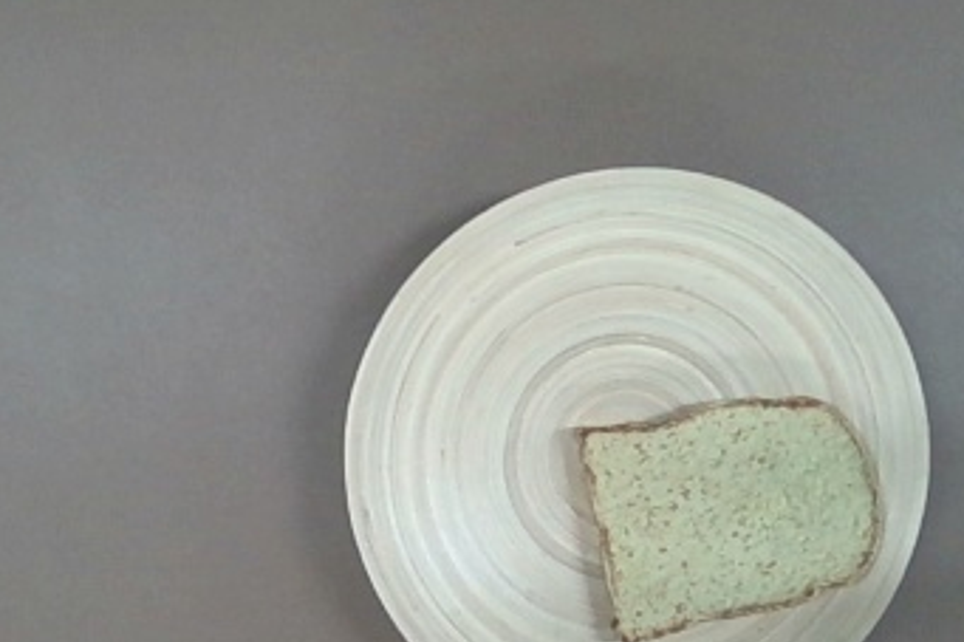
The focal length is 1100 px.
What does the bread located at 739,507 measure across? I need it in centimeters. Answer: My estimate is 14.3 cm.
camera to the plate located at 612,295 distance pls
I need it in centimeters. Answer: Roughly 57.8 cm.
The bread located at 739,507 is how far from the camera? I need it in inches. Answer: I'd estimate 22.4 in.
